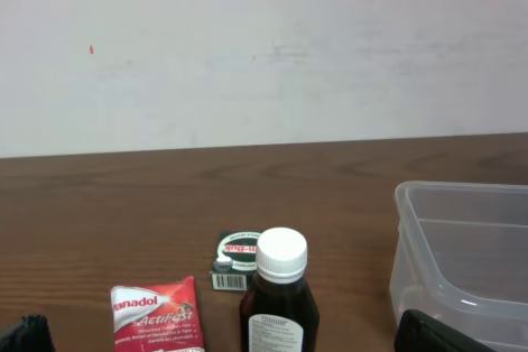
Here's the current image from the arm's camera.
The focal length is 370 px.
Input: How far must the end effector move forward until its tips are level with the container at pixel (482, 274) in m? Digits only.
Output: 0.192
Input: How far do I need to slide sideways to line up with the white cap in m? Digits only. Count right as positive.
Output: +0.039
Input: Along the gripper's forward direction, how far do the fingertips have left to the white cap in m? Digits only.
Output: 0.111
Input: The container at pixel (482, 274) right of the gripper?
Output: Yes
